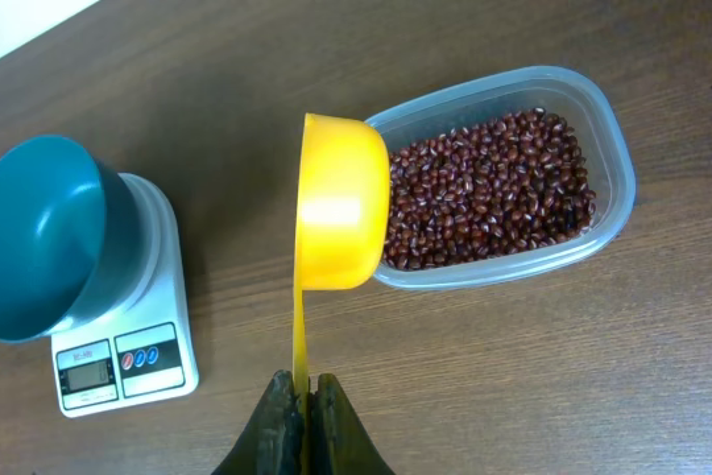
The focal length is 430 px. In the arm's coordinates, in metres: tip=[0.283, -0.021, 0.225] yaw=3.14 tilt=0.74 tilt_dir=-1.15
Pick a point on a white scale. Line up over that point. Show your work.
White scale: pixel (123, 358)
Going straight down, the gripper lands at: (428, 357)
Offset right in the image: about -0.265 m
Offset up in the image: about -0.004 m
Image right, in the arm's axes = (cos(yaw), sin(yaw)) = (cos(3.14), sin(3.14)) = (-1.000, 0.002)
Image up, in the arm's axes = (-sin(yaw), cos(yaw)) = (-0.002, -1.000)
Move = offset right * image right + offset up * image up = -0.265 * (-1.000, 0.002) + (-0.004) * (-0.002, -1.000) = (0.265, 0.003) m
New position = tip + move = (0.283, -0.021) + (0.265, 0.003) = (0.548, -0.018) m
Length of the move = sqrt(0.265^2 + 0.003^2) = 0.265 m
Lined up to begin with (within 0.02 m)? 0.265 >= 0.02, so no
